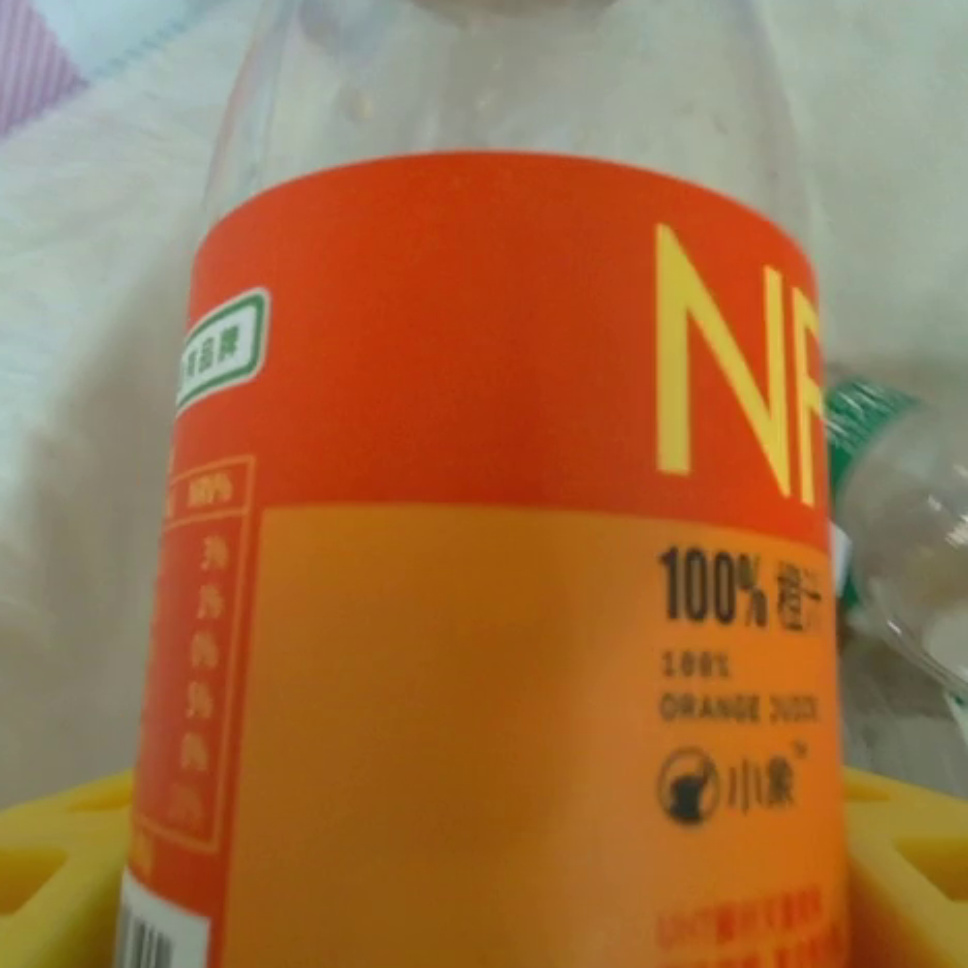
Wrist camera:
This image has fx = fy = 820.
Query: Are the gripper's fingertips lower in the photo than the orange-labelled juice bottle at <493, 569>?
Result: Yes
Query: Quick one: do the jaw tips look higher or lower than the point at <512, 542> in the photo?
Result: Lower
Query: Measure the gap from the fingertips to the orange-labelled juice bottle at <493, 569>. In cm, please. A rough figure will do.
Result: About 5cm
